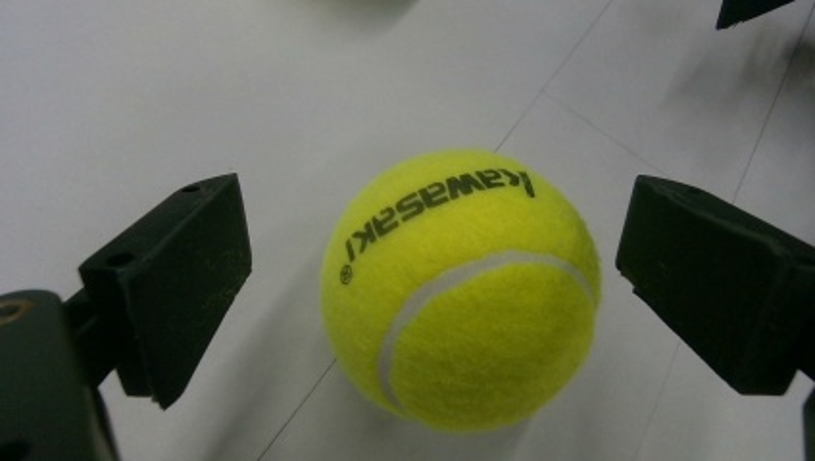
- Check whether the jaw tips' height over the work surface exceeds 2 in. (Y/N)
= N
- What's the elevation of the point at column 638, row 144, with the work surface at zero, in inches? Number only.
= 0
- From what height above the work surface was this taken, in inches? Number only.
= 5
